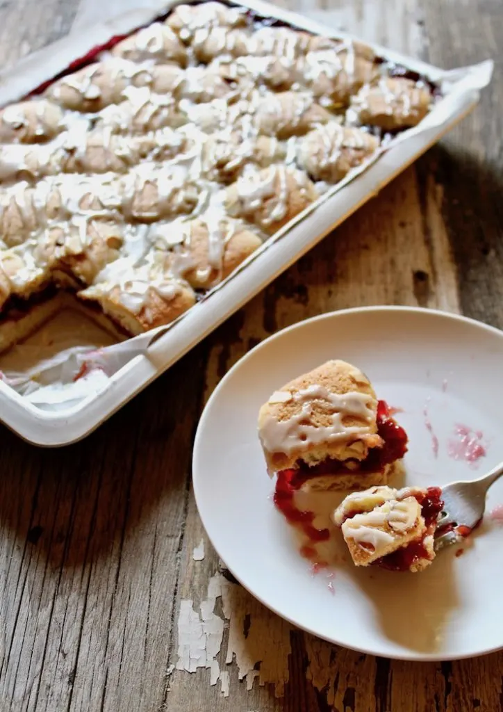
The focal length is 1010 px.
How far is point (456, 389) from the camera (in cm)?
61.4
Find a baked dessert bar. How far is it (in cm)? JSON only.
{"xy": [329, 432], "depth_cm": 55.7}
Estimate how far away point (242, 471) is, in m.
0.58
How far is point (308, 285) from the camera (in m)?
0.71
